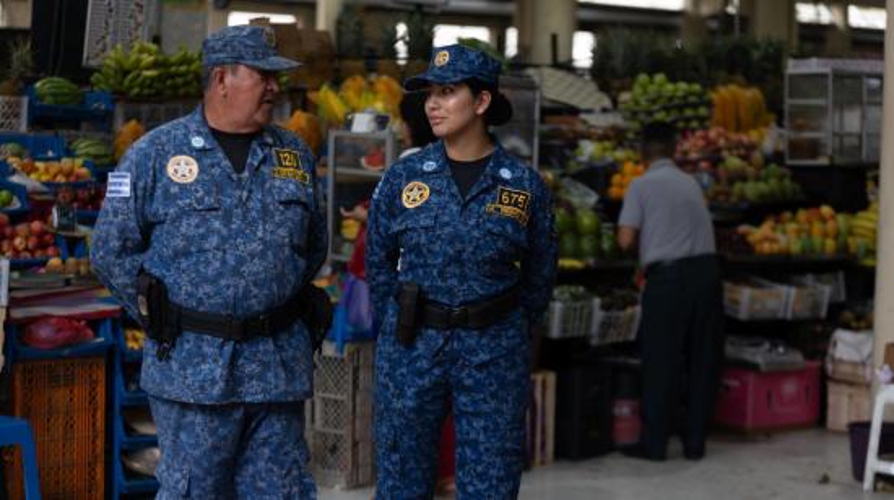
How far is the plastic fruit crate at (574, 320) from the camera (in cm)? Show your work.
Endpoints: (547, 315), (593, 315)
Real size ≈ 23.7 cm
Size in the image = 593 − 547 = 46 px
Focal length ≈ 1460 px
Distance = focal length × real size / size in the image = 1460 × 23.7 / 46 = 752.2 cm
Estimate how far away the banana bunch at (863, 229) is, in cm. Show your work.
Endpoints: (874, 202), (872, 250)
Real size ≈ 31.0 cm
Size in the image = √((874 − 872)² + (250 − 202)²) = 48 px
Distance = focal length × real size / size in the image = 1460 × 31.0 / 48 = 942.9 cm
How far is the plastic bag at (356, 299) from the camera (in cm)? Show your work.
Endpoints: (352, 274), (359, 332)
Real size ≈ 26.3 cm
Size in the image = √((359 − 352)² + (332 − 274)²) = 58 px
Distance = focal length × real size / size in the image = 1460 × 26.3 / 58 = 662.0 cm
